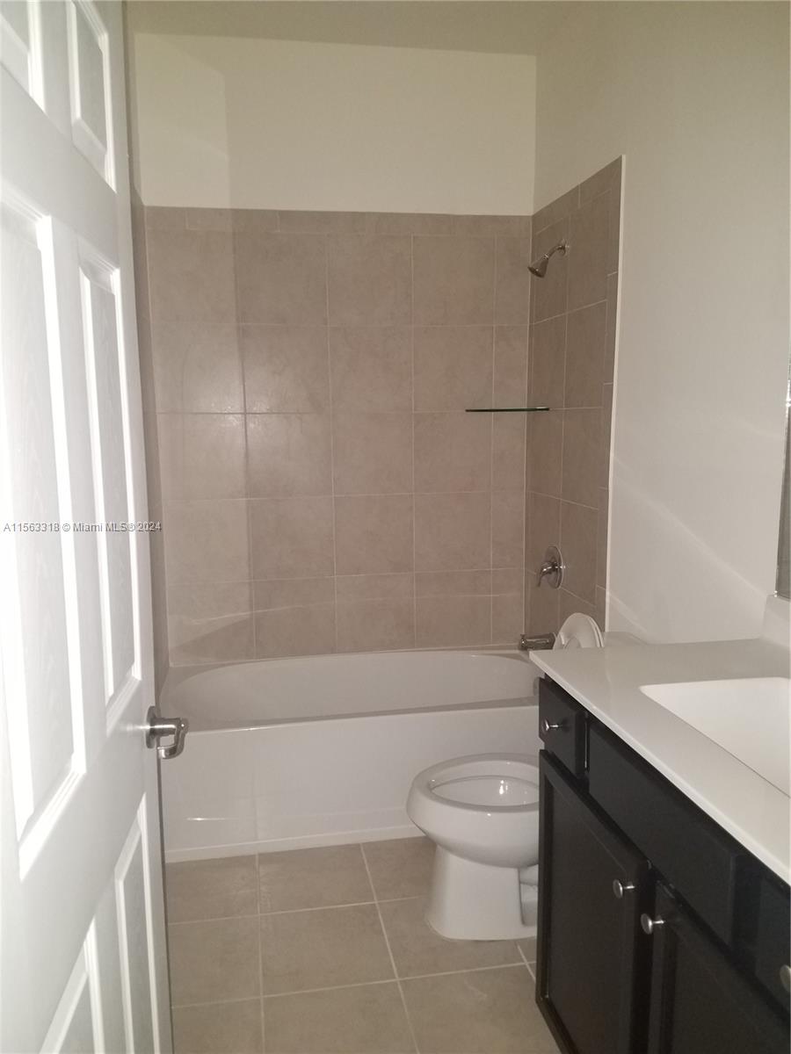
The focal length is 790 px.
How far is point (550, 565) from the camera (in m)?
3.02
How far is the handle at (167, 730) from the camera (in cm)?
121.0
